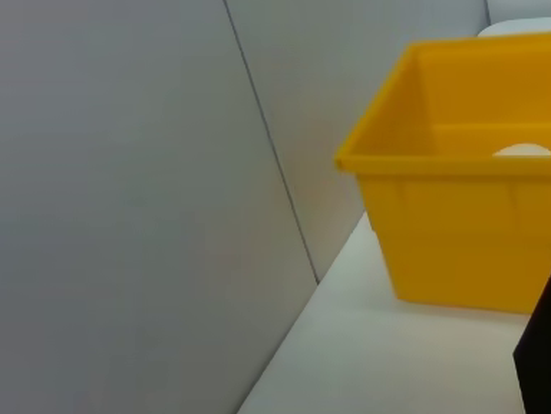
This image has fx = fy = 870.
checking depth order, the point at x=105, y=174 or the point at x=425, y=295 nearer the camera?
1) the point at x=105, y=174
2) the point at x=425, y=295
Answer:
1
Estimate the true distance between the point at x=467, y=410 and the point at x=105, y=174.
1) 0.230 m
2) 0.107 m
Answer:
1
Which is the far one, the point at x=545, y=385 or the point at x=230, y=283?
1) the point at x=230, y=283
2) the point at x=545, y=385
Answer:
1
I'd like the distance from the camera to the point at x=467, y=410.
1) 0.476 m
2) 0.223 m
3) 0.326 m
Answer:
1
Estimate how far from the lens the point at x=125, y=79 is.
1) 0.252 m
2) 0.151 m
3) 0.422 m
4) 0.705 m
Answer:
3
How far into the scene is the point at x=48, y=184, counting from the camera?
1) 1.369 m
2) 2.589 m
3) 0.383 m
4) 0.724 m
Answer:
3
Find the distance between the point at x=48, y=184 and the point at x=545, y=385.
1) 0.418 m
2) 0.223 m
Answer:
2
How far is the point at x=425, y=295 located from the point at x=125, y=79?
1) 2.084 m
2) 0.488 m
3) 1.009 m
4) 0.236 m
Answer:
4
